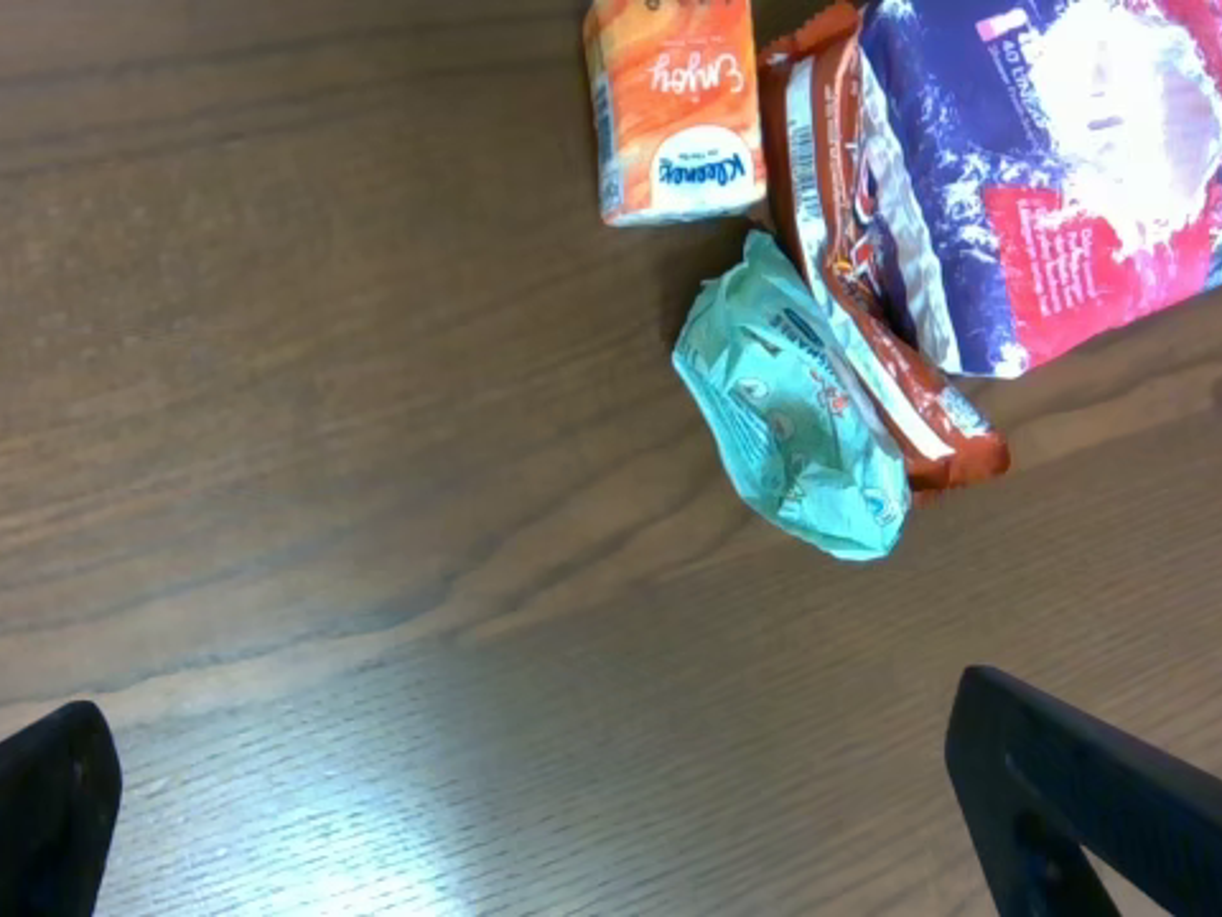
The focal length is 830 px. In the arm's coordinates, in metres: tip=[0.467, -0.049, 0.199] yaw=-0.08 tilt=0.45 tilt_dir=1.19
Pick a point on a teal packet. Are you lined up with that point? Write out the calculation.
Teal packet: pixel (808, 447)
Spot straight below the gripper: (431, 551)
Gap right in the image ≈ 0.125 m
Gap up in the image ≈ 0.037 m
Image right, in the arm's axes = (cos(yaw), sin(yaw)) = (cos(-0.08), sin(-0.08)) = (0.997, -0.080)
Image up, in the arm's axes = (-sin(yaw), cos(yaw)) = (0.080, 0.997)
Move = gap right · image right + gap up · image up = 0.125 · (0.997, -0.080) + 0.037 · (0.080, 0.997) = (0.128, 0.027) m
Goal = tip + move = (0.467, -0.049) + (0.128, 0.027) = (0.595, -0.022) m
Distance to move = √(0.128² + 0.027²) = 0.131 m
Lined up (within 0.02 m)? 0.131 ≥ 0.02, so no
